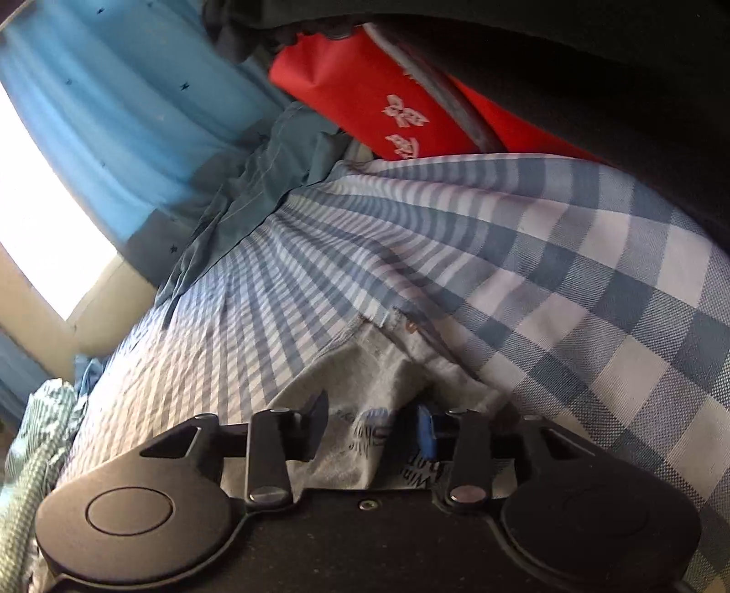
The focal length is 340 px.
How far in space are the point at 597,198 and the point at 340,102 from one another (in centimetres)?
28.4

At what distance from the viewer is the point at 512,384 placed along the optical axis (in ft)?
0.483

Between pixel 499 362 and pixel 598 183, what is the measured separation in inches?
4.79

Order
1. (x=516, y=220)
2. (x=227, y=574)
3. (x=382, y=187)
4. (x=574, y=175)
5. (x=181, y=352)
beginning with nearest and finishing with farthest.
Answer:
(x=227, y=574) → (x=574, y=175) → (x=516, y=220) → (x=382, y=187) → (x=181, y=352)

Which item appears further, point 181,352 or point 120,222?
point 120,222

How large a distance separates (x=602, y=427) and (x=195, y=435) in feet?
0.466

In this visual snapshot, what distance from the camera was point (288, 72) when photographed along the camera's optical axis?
335 mm

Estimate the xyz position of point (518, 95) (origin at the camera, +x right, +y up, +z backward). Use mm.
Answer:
(67, 98, -119)

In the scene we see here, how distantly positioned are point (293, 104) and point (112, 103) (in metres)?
0.804

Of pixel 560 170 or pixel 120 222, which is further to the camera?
pixel 120 222

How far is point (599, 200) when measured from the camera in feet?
0.515

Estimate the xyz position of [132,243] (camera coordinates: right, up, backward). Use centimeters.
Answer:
(-93.6, 28.2, -109.7)

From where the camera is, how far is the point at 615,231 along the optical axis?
0.475 ft

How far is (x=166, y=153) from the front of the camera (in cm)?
104.6

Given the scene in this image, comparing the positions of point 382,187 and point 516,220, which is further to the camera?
point 382,187

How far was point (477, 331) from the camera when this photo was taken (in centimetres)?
18.5

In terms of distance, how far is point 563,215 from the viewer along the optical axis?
179 mm

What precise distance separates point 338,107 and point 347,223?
153 mm

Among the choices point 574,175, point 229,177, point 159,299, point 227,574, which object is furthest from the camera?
point 229,177

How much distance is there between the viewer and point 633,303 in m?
0.126

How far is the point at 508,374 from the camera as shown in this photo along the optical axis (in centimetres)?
15.3

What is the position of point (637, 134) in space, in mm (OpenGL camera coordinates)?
(102, 68, -85)

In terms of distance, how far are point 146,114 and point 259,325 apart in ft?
4.009
